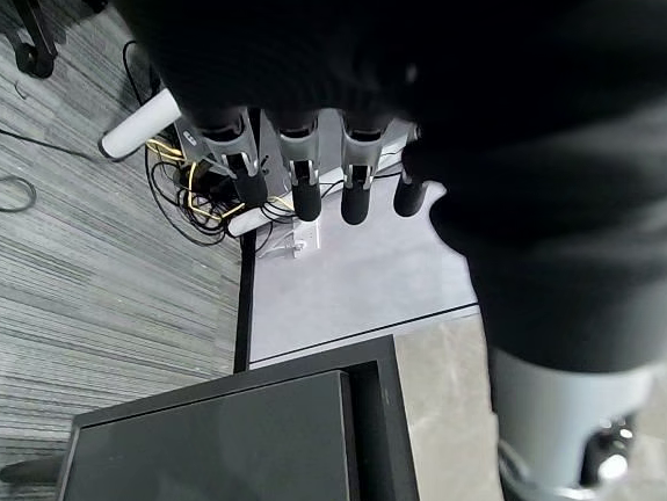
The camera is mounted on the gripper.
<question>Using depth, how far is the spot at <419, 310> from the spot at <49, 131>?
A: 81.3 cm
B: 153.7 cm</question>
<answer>A</answer>
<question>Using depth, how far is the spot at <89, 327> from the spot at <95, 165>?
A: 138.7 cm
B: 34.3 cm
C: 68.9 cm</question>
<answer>B</answer>
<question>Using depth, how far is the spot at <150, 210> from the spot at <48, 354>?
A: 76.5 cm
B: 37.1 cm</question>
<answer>B</answer>
